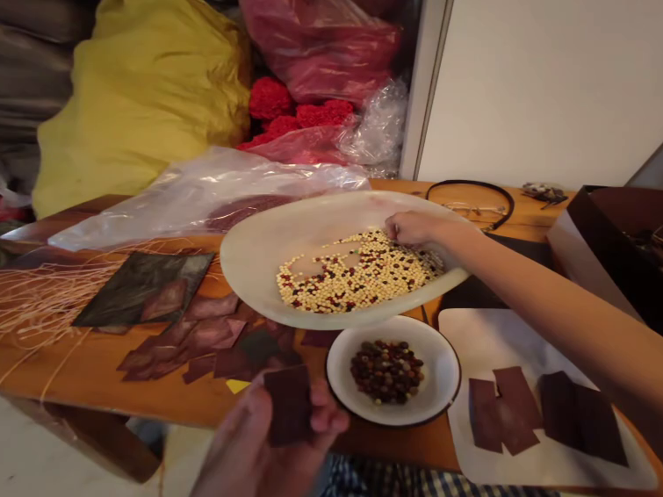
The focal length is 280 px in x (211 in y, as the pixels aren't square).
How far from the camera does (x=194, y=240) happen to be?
500mm

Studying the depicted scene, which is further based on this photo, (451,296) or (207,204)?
(207,204)

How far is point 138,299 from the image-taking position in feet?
1.268

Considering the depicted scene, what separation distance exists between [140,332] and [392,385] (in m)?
0.281

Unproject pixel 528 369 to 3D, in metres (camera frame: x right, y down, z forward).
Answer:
(0.185, 0.150, 0.251)

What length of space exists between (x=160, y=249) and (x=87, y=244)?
0.417 feet

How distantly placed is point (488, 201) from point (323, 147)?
1.600ft

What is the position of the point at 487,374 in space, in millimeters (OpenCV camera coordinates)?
(142, 150, 248)

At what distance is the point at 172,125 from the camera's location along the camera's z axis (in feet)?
2.406

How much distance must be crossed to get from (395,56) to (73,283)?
0.888m

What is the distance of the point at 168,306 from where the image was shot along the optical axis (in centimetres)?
36.8

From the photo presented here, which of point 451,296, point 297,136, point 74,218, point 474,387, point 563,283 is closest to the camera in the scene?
point 563,283

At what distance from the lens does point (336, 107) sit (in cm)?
72.7

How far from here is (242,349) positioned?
1.010 feet

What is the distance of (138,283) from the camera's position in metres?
0.410

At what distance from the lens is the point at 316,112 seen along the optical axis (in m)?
0.737

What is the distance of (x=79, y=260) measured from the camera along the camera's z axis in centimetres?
47.2

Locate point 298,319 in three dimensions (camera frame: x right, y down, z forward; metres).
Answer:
(-0.027, 0.080, 0.249)

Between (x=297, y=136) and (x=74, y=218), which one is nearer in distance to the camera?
(x=74, y=218)

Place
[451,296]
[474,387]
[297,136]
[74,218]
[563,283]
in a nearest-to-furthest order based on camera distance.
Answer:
[563,283]
[474,387]
[451,296]
[74,218]
[297,136]

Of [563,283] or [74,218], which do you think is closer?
[563,283]

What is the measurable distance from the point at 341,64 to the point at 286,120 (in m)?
0.232

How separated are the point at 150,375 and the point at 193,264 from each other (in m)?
0.189
